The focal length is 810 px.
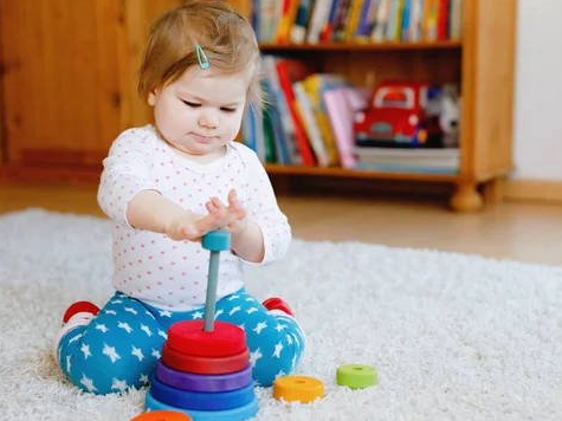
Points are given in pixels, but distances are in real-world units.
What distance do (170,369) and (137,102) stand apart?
219 centimetres

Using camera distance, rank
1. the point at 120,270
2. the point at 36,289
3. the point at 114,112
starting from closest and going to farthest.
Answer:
1. the point at 120,270
2. the point at 36,289
3. the point at 114,112

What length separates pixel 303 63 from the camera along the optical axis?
269 centimetres

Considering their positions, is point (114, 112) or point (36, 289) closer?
point (36, 289)

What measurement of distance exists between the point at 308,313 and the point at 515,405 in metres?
0.44

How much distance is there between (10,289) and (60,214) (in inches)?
31.9

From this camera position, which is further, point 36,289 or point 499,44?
point 499,44

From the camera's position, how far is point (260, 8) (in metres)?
2.60

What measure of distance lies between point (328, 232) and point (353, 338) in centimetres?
91

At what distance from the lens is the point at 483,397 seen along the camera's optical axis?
909mm

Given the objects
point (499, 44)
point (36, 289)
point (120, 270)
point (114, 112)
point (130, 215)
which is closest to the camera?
point (130, 215)

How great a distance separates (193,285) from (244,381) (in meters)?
0.20

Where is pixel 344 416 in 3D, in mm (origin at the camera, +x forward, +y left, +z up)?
(845, -66, -215)

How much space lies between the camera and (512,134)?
2.53 metres

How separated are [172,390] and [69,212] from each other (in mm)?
1601

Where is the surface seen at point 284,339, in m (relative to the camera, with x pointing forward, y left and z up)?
(0.98, 0.00, -0.16)

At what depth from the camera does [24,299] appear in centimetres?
136

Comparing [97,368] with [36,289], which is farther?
[36,289]

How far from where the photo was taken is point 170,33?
96cm

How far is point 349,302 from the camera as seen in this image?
4.36 ft

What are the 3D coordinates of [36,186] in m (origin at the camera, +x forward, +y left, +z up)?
(3.00, 0.91, 0.09)

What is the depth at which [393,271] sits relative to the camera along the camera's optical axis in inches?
60.5

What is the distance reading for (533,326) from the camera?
3.87 ft
